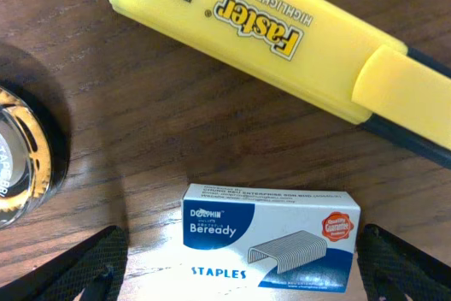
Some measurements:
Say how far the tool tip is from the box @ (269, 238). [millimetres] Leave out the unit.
18

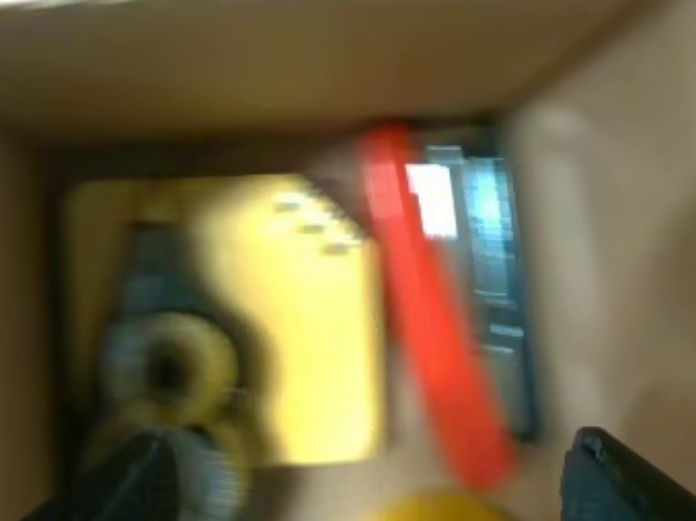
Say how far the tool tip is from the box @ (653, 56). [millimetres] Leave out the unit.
96

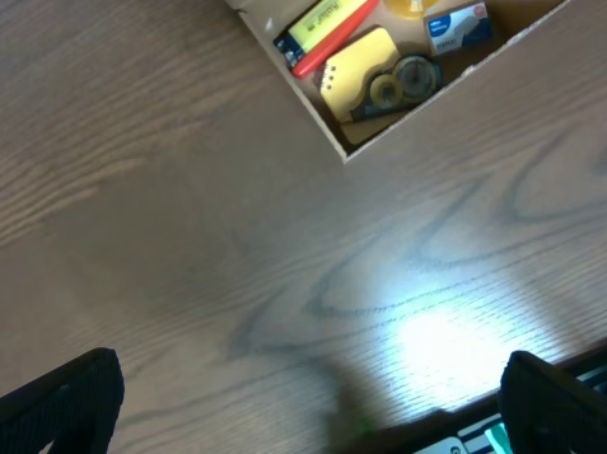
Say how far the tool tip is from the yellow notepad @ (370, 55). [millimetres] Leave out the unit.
341

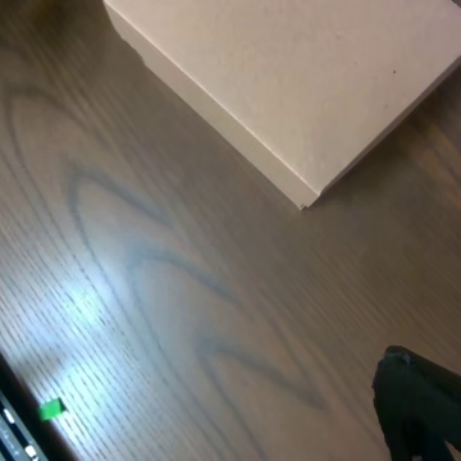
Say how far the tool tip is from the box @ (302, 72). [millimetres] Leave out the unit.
218

